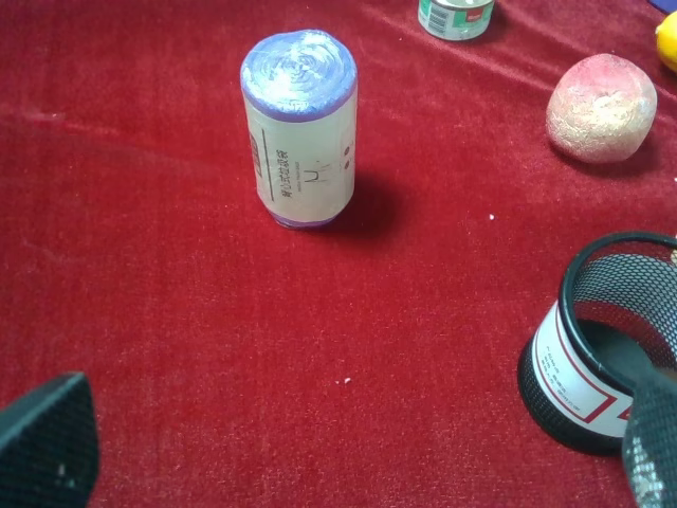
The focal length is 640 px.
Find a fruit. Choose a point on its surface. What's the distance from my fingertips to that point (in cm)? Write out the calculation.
Where the fingertips would meet: at (361, 414), depth ≈ 12.4 cm
Fruit: at (601, 106), depth ≈ 42.9 cm
Forward = object depth − fingertip depth = 42.9 − 12.4 = 30.5 cm
Right of the fingertips ≈ 16.7 cm
Down from the fingertips ≈ -13.0 cm
Straight-line distance = √(forward² + right² + down²) = √(30.5² + 16.7² + (-13.0)²) = 37.1 cm
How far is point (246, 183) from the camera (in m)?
0.456
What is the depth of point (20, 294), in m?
0.406
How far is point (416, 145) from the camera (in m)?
0.479
